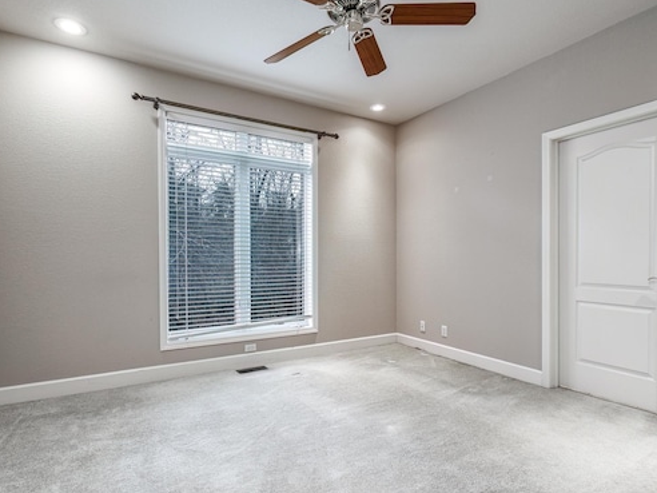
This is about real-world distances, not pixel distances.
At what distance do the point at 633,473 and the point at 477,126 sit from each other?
312 centimetres

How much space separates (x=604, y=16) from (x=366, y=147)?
2516 mm

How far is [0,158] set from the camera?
286 centimetres

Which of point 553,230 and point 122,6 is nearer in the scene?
point 122,6

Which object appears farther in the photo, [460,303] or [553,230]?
[460,303]

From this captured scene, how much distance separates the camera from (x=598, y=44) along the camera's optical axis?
115 inches

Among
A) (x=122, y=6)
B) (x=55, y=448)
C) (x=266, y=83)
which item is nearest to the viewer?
(x=55, y=448)

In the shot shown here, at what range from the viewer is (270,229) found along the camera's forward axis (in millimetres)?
4050

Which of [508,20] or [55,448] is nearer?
[55,448]

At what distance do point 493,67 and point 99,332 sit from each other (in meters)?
4.21

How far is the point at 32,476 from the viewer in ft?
6.15

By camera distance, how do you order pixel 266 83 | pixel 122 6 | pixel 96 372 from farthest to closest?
pixel 266 83 > pixel 96 372 > pixel 122 6

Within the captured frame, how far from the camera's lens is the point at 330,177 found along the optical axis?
441cm

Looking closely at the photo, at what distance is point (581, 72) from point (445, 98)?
1340 millimetres

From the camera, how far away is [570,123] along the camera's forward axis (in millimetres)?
3103

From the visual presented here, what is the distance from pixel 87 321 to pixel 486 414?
10.7ft

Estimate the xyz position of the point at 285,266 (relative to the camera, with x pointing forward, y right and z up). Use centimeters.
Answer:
(414, -49, -23)

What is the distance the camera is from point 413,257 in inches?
183

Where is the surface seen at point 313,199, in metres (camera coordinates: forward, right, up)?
(4.28, -0.18, 0.53)

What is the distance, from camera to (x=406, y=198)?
4.77 m

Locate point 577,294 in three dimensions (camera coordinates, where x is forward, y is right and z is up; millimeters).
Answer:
(3132, 2103, -412)

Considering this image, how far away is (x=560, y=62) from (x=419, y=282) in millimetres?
2546

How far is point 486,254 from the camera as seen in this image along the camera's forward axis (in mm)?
3758
